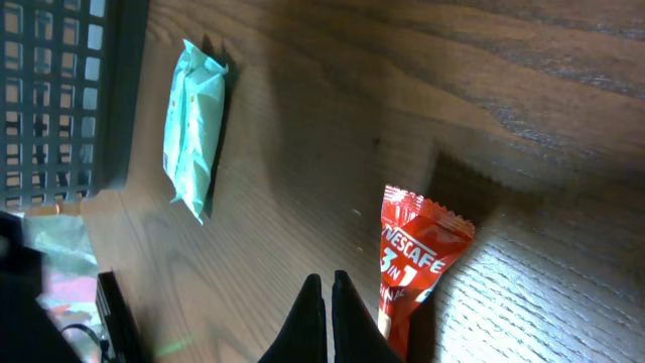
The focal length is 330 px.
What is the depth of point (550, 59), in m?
0.10
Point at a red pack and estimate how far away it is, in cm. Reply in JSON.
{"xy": [426, 235], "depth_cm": 11.2}
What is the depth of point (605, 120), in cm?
9.2
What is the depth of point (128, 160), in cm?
46.2
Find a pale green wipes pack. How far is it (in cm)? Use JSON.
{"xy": [196, 104], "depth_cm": 23.2}
